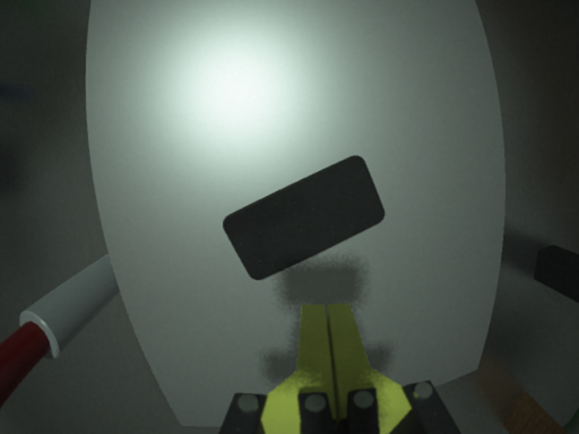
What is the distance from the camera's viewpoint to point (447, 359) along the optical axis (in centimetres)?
34.9

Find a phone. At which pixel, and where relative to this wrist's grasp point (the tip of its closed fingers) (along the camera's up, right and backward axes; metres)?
(304, 218), offset (0.035, 0.004, -0.190)

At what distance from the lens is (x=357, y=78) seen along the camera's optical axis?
10.33 inches

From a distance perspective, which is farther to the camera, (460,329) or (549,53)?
(549,53)

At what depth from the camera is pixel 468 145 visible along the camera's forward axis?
285 millimetres

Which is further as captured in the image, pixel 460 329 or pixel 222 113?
pixel 460 329

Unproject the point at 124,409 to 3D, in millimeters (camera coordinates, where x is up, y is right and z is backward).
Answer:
(-1110, -948, -1131)

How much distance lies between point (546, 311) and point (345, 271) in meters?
2.020

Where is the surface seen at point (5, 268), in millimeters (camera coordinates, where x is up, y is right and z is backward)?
(-279, -1545, -922)

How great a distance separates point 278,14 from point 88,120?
9.56 inches

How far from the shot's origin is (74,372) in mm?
1065

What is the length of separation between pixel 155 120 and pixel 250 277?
0.197 m

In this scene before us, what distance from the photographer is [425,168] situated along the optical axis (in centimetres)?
28.6

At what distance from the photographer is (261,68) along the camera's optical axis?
254 mm

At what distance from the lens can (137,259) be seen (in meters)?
0.283

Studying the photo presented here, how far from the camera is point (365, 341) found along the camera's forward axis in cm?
32.5

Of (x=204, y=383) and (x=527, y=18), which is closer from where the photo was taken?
(x=204, y=383)

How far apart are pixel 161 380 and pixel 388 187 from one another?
0.393 metres
